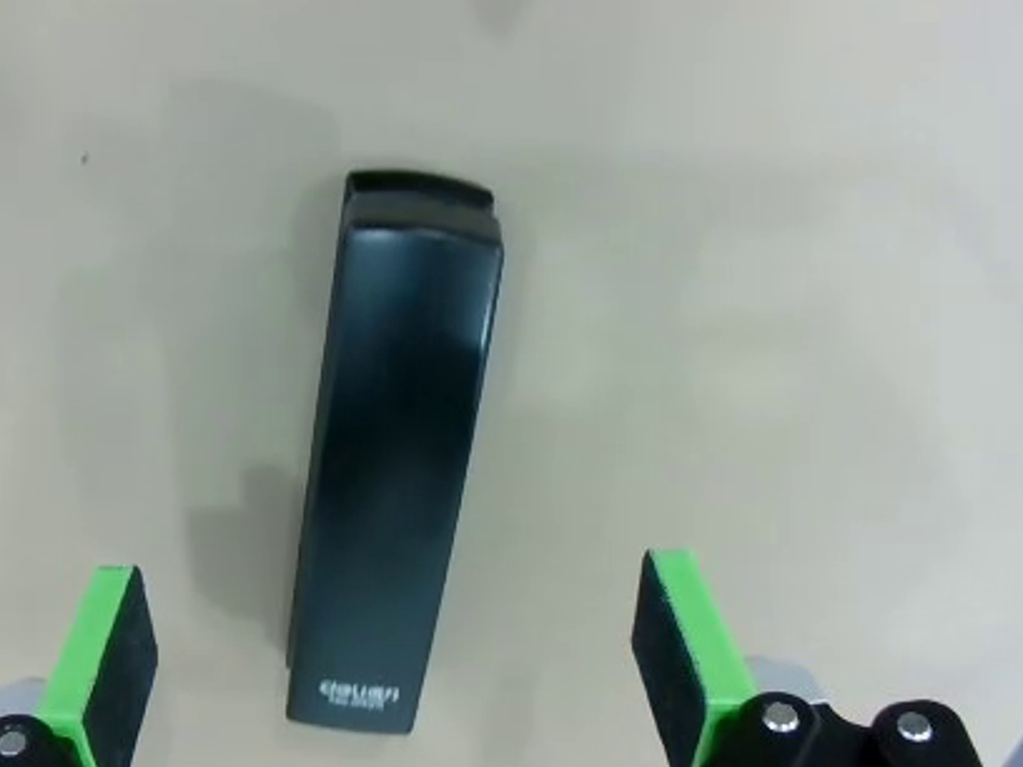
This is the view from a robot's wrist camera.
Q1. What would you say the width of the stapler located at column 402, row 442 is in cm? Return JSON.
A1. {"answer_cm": 2.8}

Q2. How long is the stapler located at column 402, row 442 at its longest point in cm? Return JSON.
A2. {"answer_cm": 12.2}

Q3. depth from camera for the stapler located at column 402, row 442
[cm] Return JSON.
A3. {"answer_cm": 15.9}

